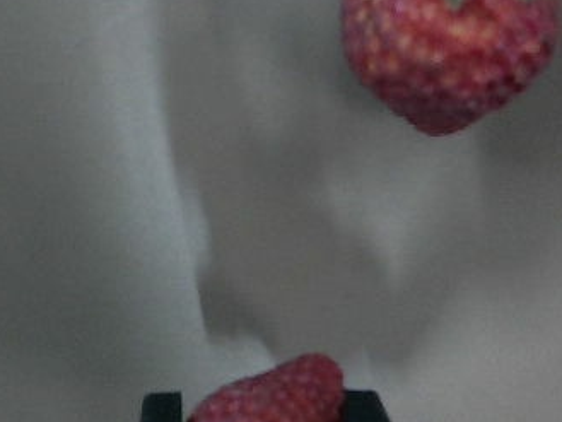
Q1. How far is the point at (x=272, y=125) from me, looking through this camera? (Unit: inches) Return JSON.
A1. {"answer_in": 5.8}

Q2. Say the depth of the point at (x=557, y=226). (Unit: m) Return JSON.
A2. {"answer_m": 0.153}

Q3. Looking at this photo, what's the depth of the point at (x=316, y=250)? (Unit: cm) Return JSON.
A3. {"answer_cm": 15.9}

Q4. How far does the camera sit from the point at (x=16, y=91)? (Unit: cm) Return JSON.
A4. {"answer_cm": 14.8}

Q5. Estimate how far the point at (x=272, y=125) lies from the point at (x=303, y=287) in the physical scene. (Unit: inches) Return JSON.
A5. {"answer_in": 1.4}

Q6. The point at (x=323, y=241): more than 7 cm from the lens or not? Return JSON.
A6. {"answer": true}

